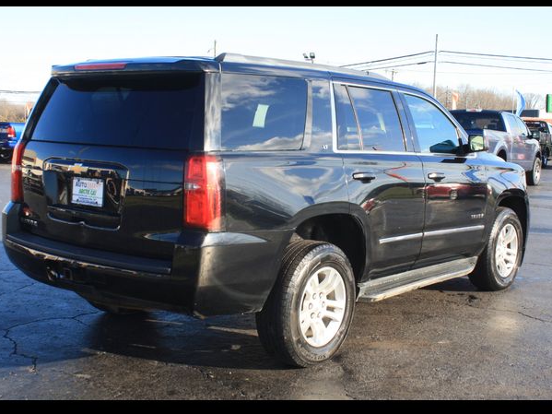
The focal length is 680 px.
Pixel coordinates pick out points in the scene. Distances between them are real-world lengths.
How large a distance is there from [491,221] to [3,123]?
19769mm

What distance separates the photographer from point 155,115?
4.01 meters

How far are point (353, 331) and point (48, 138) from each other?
265 cm

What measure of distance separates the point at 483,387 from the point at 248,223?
172 centimetres

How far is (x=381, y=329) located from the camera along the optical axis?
5288 mm

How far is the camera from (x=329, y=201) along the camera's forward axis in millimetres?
4399

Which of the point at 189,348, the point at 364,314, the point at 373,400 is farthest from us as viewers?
the point at 364,314

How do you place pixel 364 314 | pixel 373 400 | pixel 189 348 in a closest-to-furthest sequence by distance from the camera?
pixel 373 400, pixel 189 348, pixel 364 314

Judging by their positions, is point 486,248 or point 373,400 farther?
point 486,248

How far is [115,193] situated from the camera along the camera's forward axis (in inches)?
157

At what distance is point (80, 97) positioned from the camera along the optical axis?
4.44m

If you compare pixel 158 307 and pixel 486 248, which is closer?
pixel 158 307

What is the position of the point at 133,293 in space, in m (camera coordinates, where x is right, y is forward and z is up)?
(-0.83, 3.91, -0.50)

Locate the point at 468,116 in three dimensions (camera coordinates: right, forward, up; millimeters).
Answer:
(4558, 15999, 2137)

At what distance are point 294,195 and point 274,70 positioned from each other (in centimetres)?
83

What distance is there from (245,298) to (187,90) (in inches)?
49.8

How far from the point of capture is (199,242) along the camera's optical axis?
3719 mm

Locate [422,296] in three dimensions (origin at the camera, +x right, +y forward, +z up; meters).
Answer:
(1.39, 6.41, -0.85)

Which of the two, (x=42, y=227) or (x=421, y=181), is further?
(x=421, y=181)

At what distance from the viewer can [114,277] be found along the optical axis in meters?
3.94

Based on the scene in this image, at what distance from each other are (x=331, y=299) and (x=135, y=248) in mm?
1425

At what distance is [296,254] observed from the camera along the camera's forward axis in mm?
4260

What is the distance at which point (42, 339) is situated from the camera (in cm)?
478
